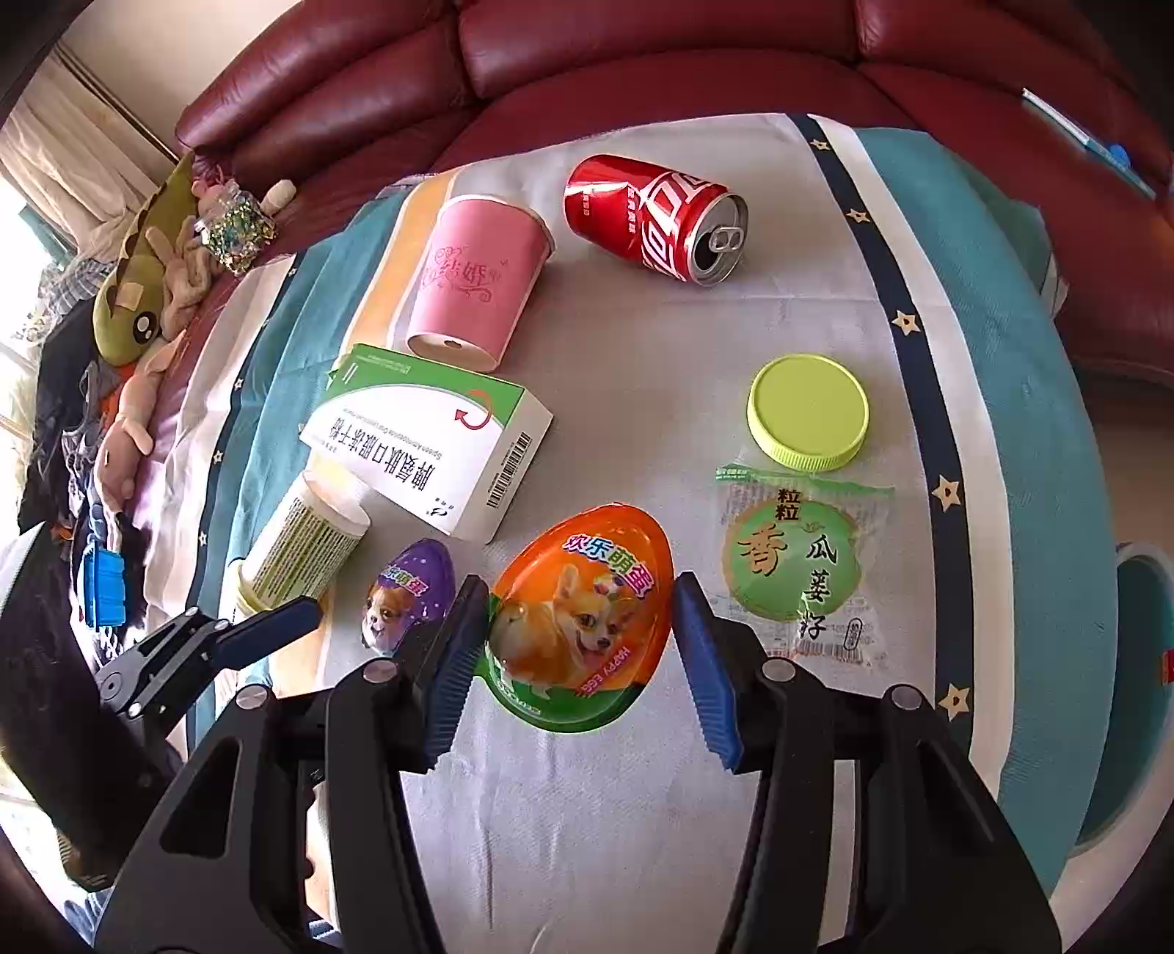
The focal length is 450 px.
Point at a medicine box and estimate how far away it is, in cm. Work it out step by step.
Position in the image: (434, 439)
Endpoints: (389, 500), (457, 368)
Size in the image = sqrt((457 - 389)^2 + (500 - 368)^2) = 148 px
True size: about 7.2 cm
Distance from the camera = focal length * true size / size in the image = 450 * 7.2 / 148 = 21.9 cm
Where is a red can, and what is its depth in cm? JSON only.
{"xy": [652, 217], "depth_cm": 19.5}
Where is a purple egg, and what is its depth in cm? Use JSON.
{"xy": [403, 595], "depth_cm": 19.5}
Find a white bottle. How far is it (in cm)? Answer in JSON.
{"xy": [308, 543], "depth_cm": 20.0}
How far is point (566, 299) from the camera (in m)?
0.250
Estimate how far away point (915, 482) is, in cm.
15.7
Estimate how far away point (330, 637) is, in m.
0.224
